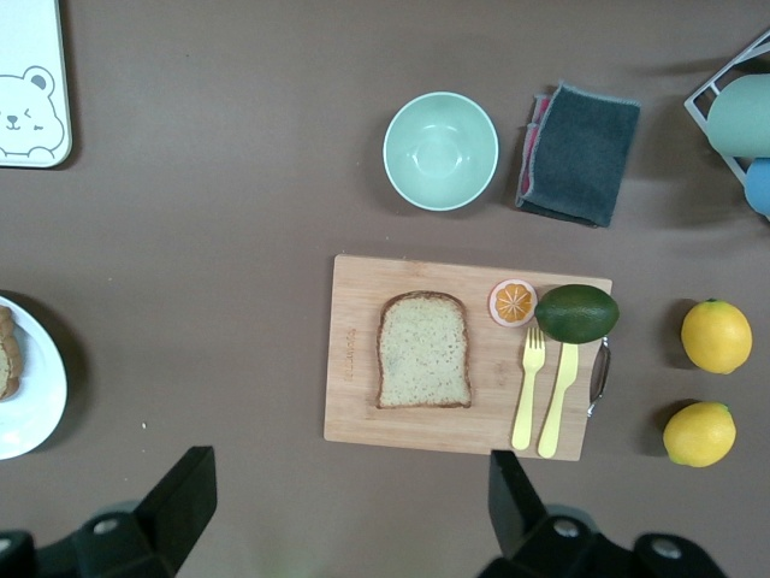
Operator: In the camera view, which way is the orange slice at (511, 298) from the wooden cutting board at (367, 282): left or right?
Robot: Right.
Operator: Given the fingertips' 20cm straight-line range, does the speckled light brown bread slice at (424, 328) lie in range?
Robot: Nope.
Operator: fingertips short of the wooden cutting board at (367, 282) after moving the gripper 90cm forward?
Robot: Nope.
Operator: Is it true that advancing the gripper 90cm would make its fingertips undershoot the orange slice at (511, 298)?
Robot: Nope.
